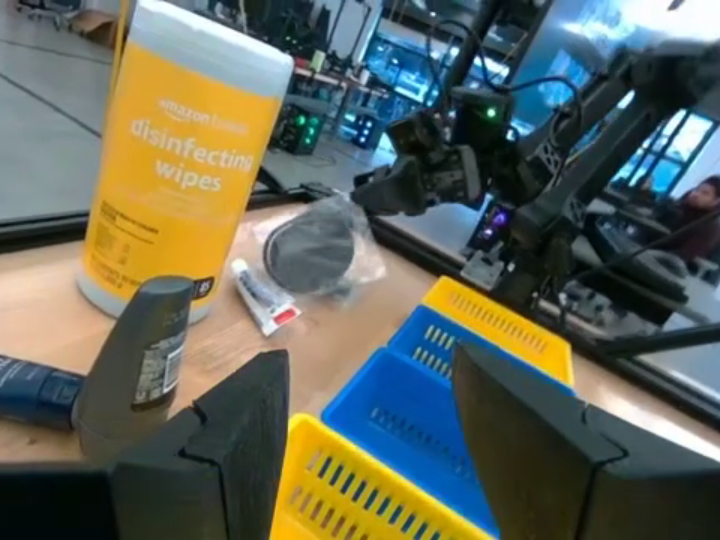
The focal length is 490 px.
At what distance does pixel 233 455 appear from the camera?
0.204ft

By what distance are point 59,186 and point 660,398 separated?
2.581 m

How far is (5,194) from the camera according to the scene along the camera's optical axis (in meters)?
2.030

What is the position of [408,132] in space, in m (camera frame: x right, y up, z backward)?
(0.054, 0.155, -0.556)

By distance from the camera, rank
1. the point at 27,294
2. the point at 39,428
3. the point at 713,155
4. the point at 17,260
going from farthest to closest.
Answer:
the point at 713,155, the point at 17,260, the point at 27,294, the point at 39,428

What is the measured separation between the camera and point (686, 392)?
2.238ft

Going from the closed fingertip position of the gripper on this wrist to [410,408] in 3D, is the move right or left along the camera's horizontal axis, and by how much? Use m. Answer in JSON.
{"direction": "right", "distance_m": 0.034}

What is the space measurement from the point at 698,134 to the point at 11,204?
4866 millimetres

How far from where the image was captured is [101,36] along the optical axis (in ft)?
17.765

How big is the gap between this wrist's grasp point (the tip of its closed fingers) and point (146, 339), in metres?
0.135

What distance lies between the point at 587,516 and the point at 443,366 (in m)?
0.401

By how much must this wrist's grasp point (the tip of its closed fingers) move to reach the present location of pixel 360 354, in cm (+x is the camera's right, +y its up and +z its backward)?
(-0.2, -5.8, -33.7)

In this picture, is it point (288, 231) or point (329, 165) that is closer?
point (288, 231)

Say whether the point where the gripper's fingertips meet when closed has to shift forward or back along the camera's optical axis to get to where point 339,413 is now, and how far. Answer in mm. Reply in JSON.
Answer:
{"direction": "forward", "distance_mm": 179}

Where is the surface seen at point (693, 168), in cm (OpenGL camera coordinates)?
(277.5, 84.4, -425.3)

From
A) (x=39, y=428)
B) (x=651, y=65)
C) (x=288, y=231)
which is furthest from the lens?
(x=651, y=65)

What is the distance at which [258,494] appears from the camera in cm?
7.5

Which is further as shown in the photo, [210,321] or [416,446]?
[210,321]

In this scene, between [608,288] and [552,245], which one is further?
[608,288]

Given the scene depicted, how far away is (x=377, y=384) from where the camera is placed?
0.356 meters

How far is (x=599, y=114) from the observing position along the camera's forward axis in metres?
0.609

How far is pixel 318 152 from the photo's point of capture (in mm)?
5255

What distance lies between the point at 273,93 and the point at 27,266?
23.1 cm

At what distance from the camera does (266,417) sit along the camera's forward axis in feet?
0.258

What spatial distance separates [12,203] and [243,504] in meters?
2.463

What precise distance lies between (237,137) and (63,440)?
0.204m

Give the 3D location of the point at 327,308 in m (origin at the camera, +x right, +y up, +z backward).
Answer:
(-0.034, -0.040, -0.502)
